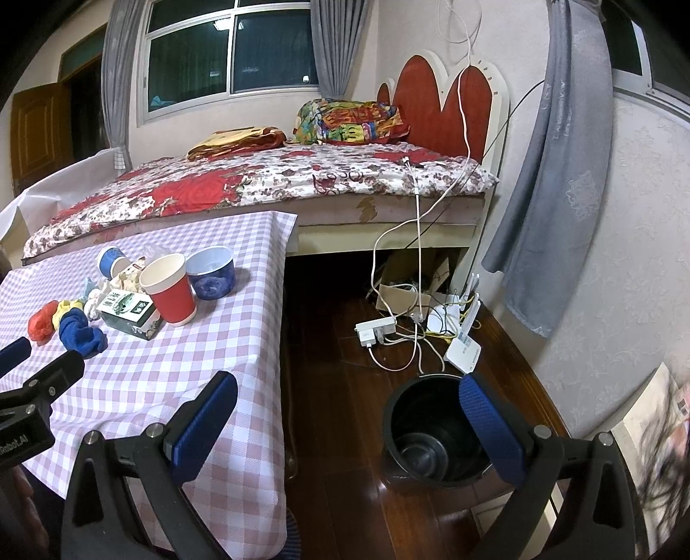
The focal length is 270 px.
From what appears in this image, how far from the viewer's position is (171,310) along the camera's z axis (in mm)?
291

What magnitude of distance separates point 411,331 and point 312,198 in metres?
0.555

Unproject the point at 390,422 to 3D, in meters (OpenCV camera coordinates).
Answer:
(0.074, 0.221, 0.421)

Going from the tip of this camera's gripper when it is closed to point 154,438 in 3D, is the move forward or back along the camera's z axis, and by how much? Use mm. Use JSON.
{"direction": "back", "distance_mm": 73}

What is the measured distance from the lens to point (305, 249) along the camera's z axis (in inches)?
30.87

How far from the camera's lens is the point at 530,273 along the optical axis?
0.495 metres

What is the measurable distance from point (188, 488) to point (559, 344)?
86.5 cm

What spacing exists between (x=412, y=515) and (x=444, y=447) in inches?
7.81

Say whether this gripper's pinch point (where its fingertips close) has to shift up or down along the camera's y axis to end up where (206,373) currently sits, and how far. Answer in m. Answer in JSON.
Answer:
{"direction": "down", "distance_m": 0.049}

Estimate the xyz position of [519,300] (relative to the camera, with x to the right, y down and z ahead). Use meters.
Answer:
(0.410, 0.009, 0.536)

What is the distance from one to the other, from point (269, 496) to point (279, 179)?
2.237ft

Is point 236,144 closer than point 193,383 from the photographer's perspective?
No

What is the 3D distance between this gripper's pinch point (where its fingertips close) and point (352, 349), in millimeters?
737

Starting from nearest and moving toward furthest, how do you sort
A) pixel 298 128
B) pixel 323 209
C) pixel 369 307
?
pixel 323 209 → pixel 369 307 → pixel 298 128

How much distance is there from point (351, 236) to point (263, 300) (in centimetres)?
48.3

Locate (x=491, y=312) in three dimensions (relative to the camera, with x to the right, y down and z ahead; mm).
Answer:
(548, 60, 906)

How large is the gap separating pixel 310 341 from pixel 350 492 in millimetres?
503

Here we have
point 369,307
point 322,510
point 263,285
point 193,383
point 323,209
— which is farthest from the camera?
point 369,307

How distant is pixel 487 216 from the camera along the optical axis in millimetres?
851

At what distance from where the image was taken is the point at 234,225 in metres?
0.570

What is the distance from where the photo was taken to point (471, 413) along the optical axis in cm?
9.2

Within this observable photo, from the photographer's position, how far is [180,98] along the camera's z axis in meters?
1.434

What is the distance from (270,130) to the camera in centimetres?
105.6

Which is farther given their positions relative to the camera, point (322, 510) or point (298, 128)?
point (298, 128)

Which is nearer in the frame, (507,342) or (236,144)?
(507,342)

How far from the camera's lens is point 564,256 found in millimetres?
405

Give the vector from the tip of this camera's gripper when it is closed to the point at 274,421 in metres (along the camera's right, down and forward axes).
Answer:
(-0.078, 0.095, 0.120)
